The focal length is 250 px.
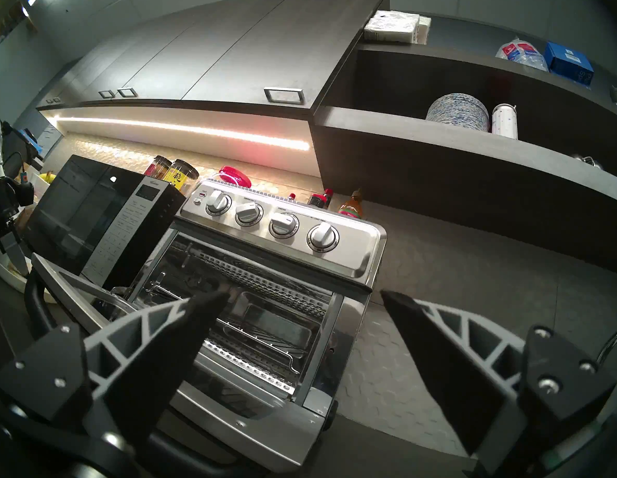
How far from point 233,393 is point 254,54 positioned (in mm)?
934

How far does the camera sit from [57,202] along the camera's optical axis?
22.49 inches

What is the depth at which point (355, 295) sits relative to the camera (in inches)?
14.47

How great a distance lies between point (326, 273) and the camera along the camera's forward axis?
38.2cm

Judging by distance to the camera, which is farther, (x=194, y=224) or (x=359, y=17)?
(x=359, y=17)

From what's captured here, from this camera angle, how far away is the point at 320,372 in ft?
1.08

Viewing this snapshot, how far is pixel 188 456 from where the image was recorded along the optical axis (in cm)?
15.0

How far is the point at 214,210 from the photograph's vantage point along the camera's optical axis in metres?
0.45

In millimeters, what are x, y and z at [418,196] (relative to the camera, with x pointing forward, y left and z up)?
(709, -317, 121)

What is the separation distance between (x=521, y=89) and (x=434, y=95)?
272mm

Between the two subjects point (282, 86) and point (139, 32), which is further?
point (139, 32)

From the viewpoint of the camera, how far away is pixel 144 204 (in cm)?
48.6

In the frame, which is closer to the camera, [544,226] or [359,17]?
[544,226]

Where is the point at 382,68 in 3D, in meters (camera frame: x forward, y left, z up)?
(0.767, -0.247, 0.566)

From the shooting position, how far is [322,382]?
0.33 metres

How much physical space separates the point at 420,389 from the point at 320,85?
809 millimetres

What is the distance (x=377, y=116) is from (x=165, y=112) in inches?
30.09

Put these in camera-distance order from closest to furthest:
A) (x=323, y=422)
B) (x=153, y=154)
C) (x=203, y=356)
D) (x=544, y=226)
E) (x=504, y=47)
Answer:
(x=323, y=422) < (x=203, y=356) < (x=544, y=226) < (x=504, y=47) < (x=153, y=154)

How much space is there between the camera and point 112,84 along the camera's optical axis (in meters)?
0.96

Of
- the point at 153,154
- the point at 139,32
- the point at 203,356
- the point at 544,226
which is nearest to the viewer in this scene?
the point at 203,356

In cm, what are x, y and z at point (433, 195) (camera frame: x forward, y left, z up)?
(67.6, -34.6, 12.0)

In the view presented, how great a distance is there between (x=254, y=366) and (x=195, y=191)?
0.34 metres

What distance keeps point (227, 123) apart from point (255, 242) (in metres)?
0.55
